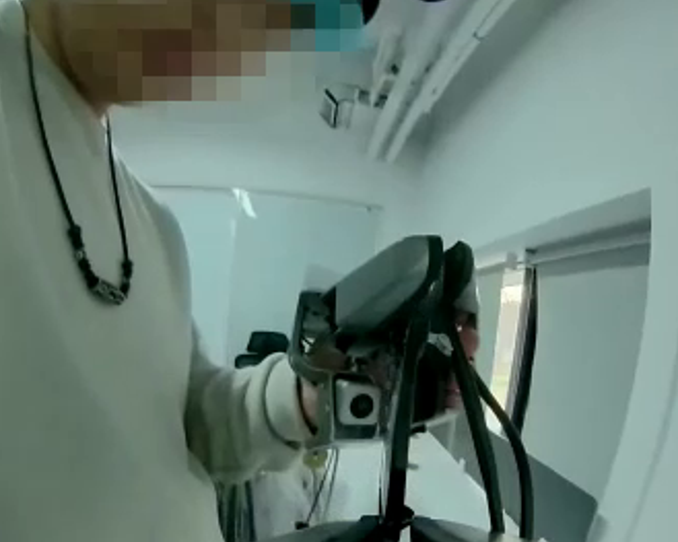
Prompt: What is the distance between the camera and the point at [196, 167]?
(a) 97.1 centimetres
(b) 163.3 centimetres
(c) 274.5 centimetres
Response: c

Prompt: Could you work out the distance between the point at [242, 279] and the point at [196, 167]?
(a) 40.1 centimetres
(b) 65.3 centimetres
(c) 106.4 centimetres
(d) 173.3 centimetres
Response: c

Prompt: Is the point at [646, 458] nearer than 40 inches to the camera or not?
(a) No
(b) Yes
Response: b

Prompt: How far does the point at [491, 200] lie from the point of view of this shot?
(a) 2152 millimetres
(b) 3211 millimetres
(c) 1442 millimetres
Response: c

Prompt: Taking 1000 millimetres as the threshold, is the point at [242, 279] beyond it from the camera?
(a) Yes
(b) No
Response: a

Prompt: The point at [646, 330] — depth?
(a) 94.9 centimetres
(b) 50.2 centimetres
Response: b

